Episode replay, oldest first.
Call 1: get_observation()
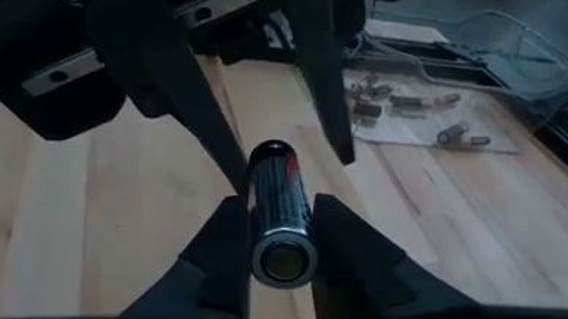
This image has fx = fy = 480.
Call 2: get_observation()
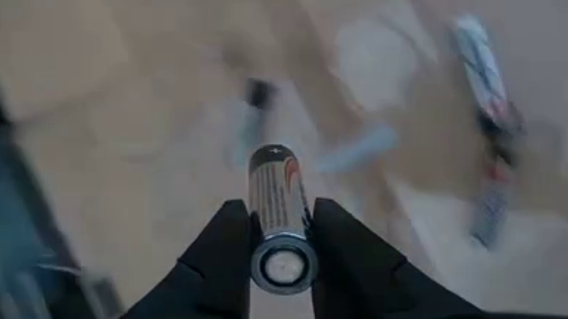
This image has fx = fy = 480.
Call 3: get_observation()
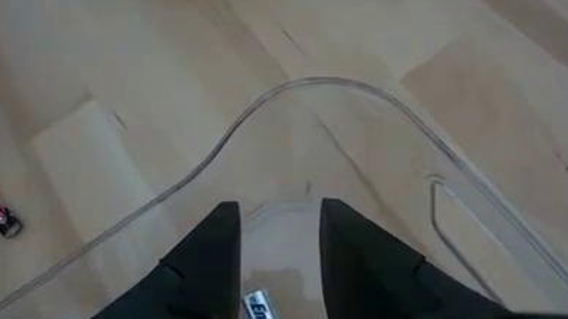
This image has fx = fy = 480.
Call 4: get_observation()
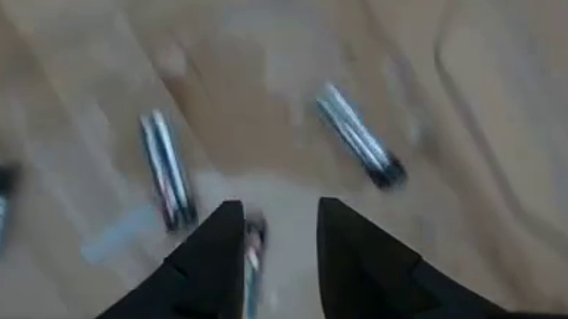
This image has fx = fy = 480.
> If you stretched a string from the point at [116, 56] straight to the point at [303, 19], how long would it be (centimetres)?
It comes to 7.9 centimeters.
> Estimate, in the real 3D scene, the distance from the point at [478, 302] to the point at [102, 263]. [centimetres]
Around 17.7 centimeters, point to point.
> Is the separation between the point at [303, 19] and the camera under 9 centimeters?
No.
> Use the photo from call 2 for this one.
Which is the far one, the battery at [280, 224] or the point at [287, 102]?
That would be the point at [287, 102].
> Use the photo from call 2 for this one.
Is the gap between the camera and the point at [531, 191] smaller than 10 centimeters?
No.
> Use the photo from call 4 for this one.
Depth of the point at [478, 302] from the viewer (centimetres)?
The point at [478, 302] sits about 6.7 centimeters away.
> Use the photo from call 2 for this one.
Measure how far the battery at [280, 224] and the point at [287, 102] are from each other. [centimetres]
Just about 14.9 centimeters.
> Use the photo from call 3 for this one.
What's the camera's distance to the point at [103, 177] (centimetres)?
23.6 centimeters from the camera.
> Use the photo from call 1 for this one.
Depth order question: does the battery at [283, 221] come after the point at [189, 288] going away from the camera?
Yes.
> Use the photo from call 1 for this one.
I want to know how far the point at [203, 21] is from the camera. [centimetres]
I'd say 17.3 centimeters.
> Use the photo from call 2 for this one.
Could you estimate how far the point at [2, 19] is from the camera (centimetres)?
28.6 centimeters, roughly.
